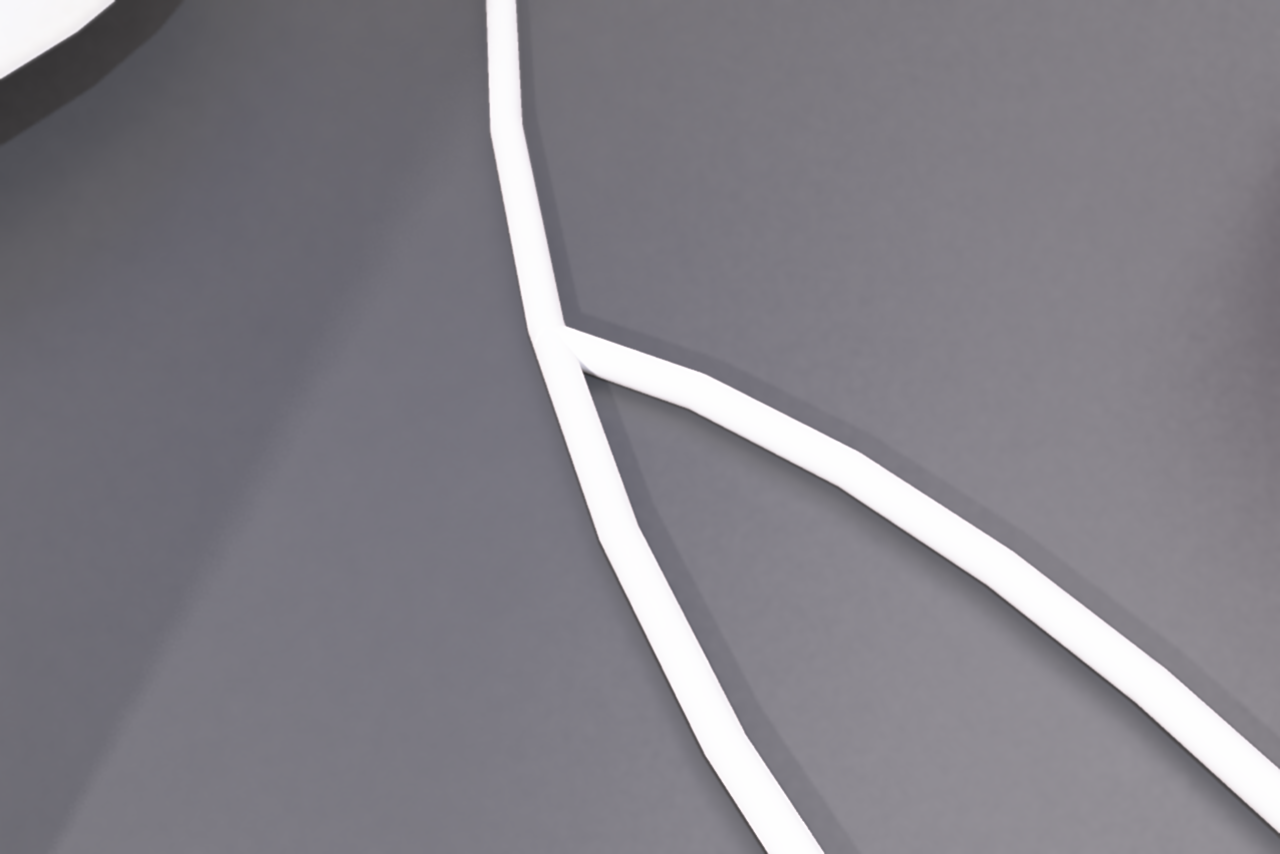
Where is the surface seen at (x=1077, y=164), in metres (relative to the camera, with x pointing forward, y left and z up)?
(0.337, -0.069, 0.041)

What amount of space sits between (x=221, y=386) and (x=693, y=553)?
76 millimetres

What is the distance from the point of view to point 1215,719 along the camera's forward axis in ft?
0.806

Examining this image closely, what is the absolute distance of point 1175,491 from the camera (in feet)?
0.923

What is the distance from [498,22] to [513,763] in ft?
0.519

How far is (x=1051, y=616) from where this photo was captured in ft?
0.853

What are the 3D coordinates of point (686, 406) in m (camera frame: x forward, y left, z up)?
(0.296, -0.006, 0.003)

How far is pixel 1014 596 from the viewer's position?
26.4 cm

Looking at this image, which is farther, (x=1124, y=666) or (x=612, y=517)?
(x=612, y=517)

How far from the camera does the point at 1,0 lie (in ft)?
1.222

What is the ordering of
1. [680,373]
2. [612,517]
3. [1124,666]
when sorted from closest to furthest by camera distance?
[1124,666]
[612,517]
[680,373]

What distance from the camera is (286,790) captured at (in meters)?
0.250

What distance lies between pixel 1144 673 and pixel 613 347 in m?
0.089

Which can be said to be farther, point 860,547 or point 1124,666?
point 860,547

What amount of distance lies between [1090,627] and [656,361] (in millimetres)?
74

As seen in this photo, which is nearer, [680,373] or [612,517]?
[612,517]

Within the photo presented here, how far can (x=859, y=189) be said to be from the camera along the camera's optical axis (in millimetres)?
335

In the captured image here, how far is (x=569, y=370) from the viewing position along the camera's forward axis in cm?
29.7

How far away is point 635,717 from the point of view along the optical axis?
25.6 cm

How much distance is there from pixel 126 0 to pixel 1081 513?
20.5 cm

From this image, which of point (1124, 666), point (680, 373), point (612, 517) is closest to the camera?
point (1124, 666)

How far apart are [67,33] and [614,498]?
0.415 feet

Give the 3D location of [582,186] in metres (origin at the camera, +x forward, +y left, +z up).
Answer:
(0.338, 0.009, 0.038)
